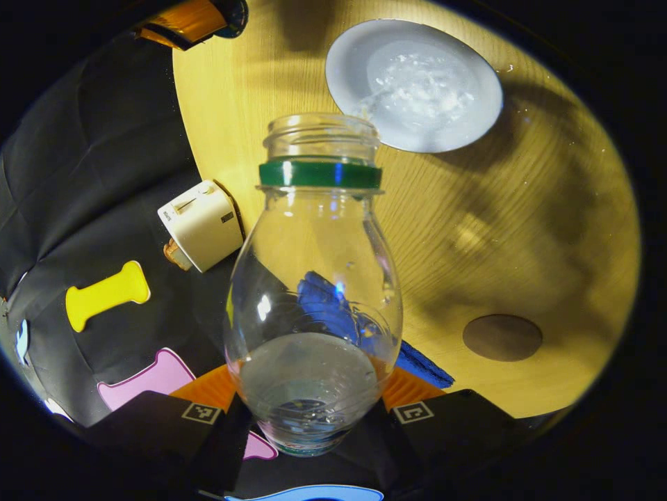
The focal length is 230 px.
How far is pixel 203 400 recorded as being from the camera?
61 mm

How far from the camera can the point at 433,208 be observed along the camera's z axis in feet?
0.475

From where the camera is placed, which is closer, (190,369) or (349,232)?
(349,232)

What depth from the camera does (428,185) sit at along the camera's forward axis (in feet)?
0.446

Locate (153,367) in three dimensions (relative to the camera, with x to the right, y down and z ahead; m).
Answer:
(-0.377, 0.293, 0.298)

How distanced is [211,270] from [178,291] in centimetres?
11.1

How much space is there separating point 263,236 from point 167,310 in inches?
21.11

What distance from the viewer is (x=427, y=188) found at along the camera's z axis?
0.137 m

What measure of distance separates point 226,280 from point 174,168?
1.329 ft

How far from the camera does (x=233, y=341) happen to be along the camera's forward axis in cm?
6.9

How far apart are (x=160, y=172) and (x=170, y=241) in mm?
241

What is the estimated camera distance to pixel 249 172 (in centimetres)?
28.9

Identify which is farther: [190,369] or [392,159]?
[190,369]

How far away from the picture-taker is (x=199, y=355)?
1.220 ft

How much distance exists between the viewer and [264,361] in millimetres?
64

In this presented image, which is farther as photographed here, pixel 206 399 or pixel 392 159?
pixel 392 159

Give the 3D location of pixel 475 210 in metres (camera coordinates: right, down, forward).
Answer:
(0.093, -0.029, 0.121)
